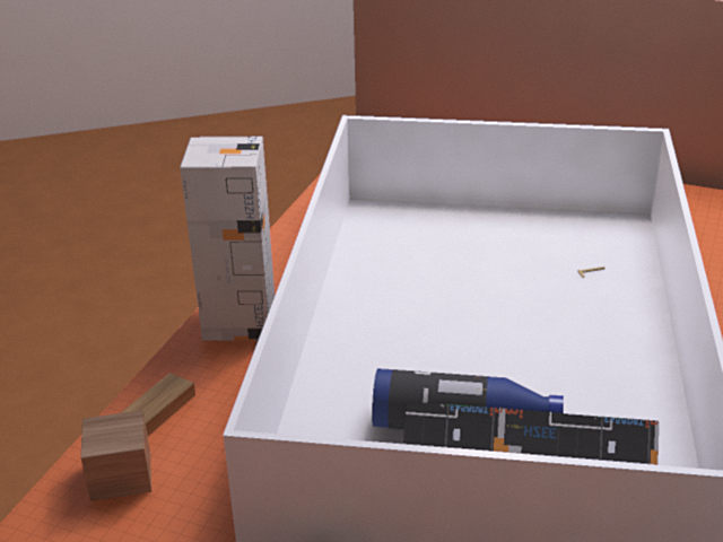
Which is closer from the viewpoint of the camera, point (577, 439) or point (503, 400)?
point (577, 439)

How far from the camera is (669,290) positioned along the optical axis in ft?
3.71

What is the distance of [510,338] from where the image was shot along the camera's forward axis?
1090 millimetres

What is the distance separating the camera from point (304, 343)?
3.567 feet

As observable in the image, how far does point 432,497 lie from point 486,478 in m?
0.05

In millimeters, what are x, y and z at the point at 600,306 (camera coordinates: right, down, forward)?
(265, 39, 1136)

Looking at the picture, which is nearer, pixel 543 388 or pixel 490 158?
pixel 543 388

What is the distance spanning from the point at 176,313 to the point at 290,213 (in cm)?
115.6

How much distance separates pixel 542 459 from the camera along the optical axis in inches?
30.24

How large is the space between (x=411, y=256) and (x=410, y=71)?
36.1 cm

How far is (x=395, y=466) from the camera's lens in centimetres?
79.0

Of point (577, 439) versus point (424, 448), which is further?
point (577, 439)

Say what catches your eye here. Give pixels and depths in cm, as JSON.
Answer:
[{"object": "block", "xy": [115, 455], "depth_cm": 88.3}, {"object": "box", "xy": [228, 235], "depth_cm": 102.9}]

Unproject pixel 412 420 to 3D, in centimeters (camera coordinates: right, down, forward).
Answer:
(4.3, 12.5, 85.3)

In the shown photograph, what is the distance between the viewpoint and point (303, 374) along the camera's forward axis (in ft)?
3.43

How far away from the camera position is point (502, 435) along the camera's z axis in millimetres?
843

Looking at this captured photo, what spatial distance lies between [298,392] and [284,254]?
267 mm

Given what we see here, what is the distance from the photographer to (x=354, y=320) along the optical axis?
3.686 ft
